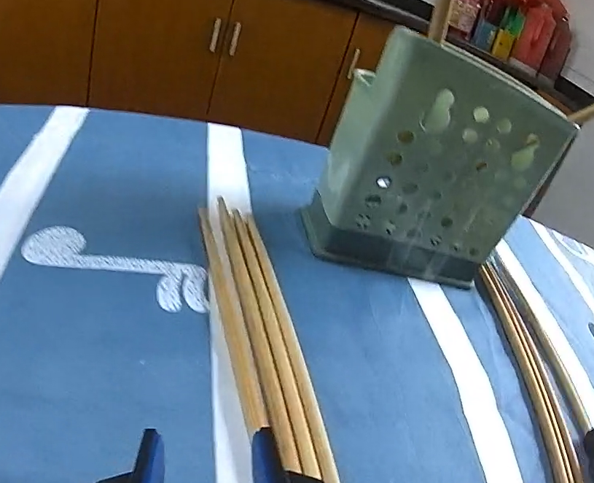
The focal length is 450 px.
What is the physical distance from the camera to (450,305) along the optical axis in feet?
0.934

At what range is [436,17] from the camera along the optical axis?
0.186 m

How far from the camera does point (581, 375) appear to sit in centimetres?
28.7

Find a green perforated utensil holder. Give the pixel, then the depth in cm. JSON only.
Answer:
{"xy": [437, 171], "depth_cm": 24.6}

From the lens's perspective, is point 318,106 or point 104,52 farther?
point 318,106

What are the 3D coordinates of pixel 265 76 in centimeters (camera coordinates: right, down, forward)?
(-7.8, -52.0, 134.7)

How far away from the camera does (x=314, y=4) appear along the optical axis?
1.236 m

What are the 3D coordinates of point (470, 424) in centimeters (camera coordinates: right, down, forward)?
(9.4, 8.8, 20.6)

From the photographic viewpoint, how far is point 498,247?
0.397m

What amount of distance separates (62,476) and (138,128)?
11.13 inches

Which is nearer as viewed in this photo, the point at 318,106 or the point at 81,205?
the point at 81,205

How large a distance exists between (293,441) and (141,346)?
7.5cm

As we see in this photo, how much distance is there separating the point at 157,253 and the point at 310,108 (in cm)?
130.7

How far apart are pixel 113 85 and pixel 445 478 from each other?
4.447 feet

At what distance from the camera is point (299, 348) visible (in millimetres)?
202

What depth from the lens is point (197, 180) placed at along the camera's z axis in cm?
30.1

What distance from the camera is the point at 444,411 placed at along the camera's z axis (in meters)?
0.207

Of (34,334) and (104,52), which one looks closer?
(34,334)
